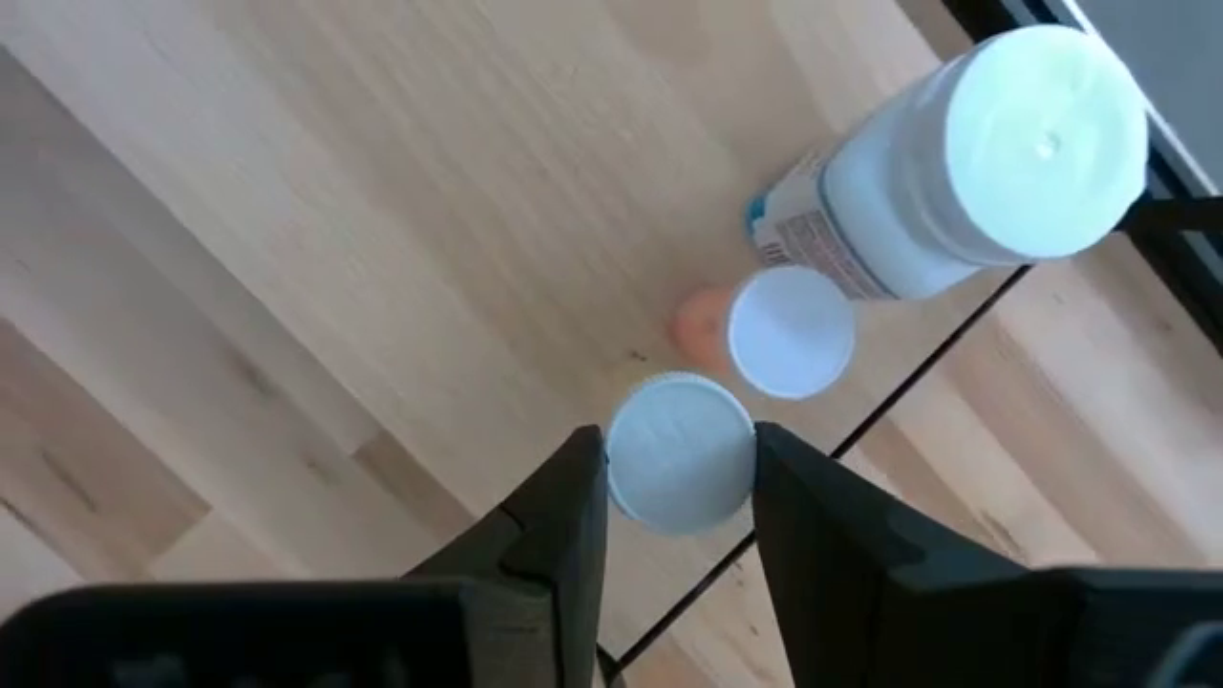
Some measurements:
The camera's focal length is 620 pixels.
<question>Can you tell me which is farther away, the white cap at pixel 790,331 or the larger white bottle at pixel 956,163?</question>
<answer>white cap</answer>
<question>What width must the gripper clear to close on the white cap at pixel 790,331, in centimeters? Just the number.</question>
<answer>2.6</answer>
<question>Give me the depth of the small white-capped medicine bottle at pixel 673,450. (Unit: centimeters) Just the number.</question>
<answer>9.9</answer>
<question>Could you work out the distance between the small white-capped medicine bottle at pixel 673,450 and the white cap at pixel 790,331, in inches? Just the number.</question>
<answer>1.4</answer>
